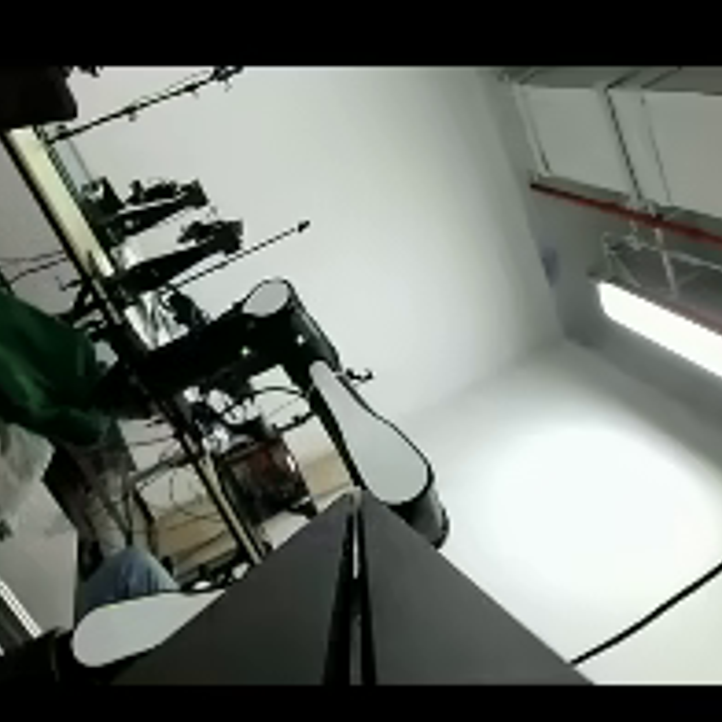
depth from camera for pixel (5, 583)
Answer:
88.3 cm
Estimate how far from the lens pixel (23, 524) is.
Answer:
102.4 cm
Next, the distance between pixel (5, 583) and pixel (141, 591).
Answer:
153.3 cm
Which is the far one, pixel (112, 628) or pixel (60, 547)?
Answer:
pixel (60, 547)
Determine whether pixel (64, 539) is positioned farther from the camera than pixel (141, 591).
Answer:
nope
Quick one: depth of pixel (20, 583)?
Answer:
92.1 cm
